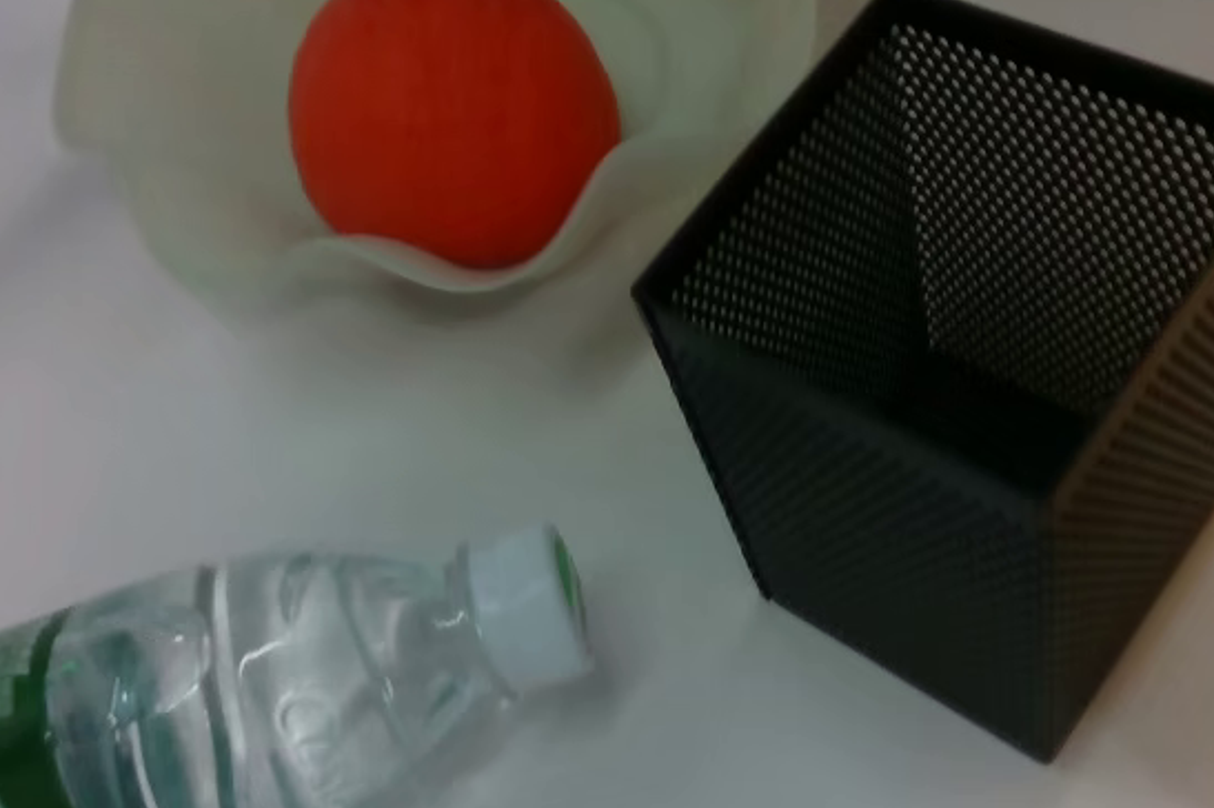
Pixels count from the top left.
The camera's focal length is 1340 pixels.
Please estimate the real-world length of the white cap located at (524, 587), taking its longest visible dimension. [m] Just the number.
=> 0.032
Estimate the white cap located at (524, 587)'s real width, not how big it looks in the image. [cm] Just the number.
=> 2.1
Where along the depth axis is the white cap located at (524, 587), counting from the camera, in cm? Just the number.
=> 26.8
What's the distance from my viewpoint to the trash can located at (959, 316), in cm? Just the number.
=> 29.2
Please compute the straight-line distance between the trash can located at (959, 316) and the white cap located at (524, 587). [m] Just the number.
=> 0.111
